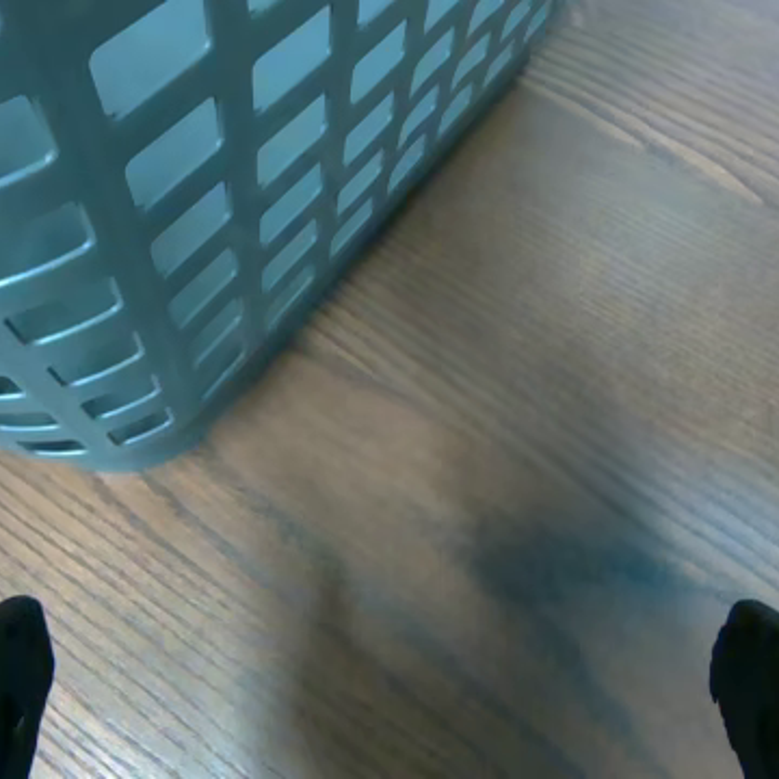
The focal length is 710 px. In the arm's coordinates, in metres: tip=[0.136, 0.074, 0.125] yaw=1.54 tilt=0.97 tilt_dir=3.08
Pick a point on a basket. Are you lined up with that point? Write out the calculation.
Basket: at (113, 195)
Going straight down, the gripper lands at: (350, 721)
Error right in the picture ≈ -0.046 m
Error up in the picture ≈ 0.074 m
Picture right, in the arm's axes = (cos(yaw), sin(yaw)) = (cos(1.54), sin(1.54)) = (0.031, 1.000)
Picture up, in the arm's axes = (-sin(yaw), cos(yaw)) = (-1.000, 0.031)
Move = error right * picture right + error up * picture up = -0.046 * (0.031, 1.000) + 0.074 * (-1.000, 0.031) = (-0.075, -0.044) m
Goal = tip + move = (0.136, 0.074) + (-0.075, -0.044) = (0.061, 0.030) m
Length of the move = sqrt((-0.075)^2 + (-0.044)^2) = 0.087 m
Lined up (within 0.02 m)? 0.087 >= 0.02, so no
